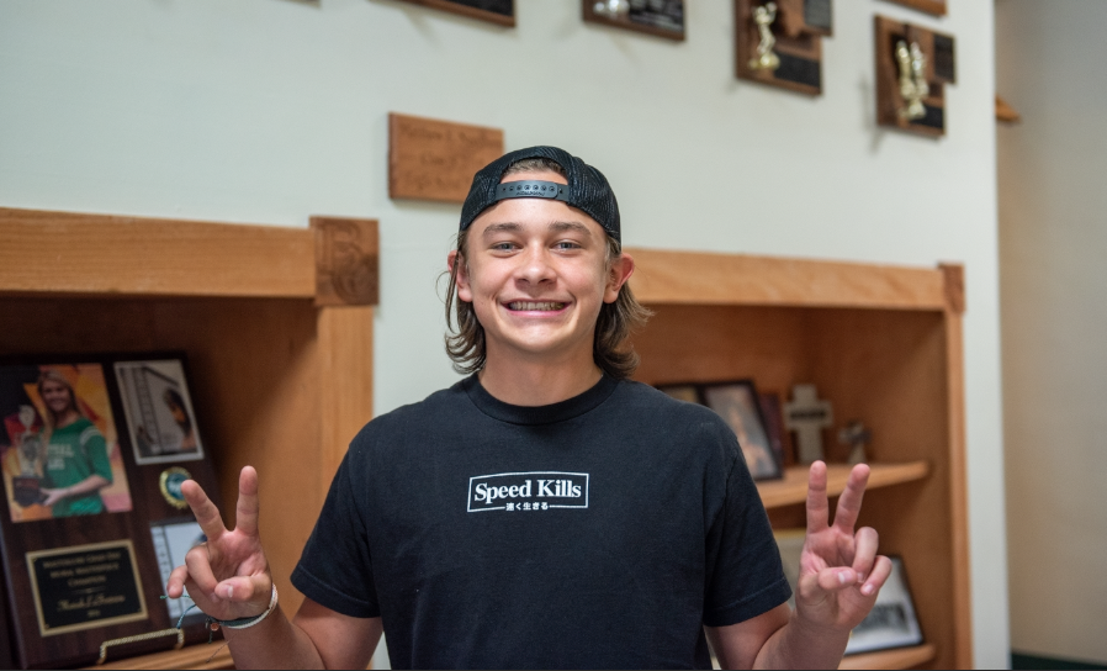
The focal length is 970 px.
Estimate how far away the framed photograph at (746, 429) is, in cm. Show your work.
Edge pixels: (724, 381), (758, 480)
Real size ≈ 25.5 cm
Apparent size = √((758 - 724)² + (480 - 381)²) = 105 px
Depth = focal length · real size / apparent size = 970 · 25.5 / 105 = 235.6 cm
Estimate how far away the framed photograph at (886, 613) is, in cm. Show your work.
Edge pixels: (891, 556), (891, 649)
Real size ≈ 23.5 cm
Apparent size = 649 - 556 = 93 px
Depth = focal length · real size / apparent size = 970 · 23.5 / 93 = 245.1 cm
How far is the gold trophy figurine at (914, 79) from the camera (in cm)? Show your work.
Edge pixels: (911, 41), (915, 119)
Real size ≈ 18.5 cm
Apparent size = √((915 - 911)² + (119 - 41)²) = 78 px
Depth = focal length · real size / apparent size = 970 · 18.5 / 78 = 230.1 cm
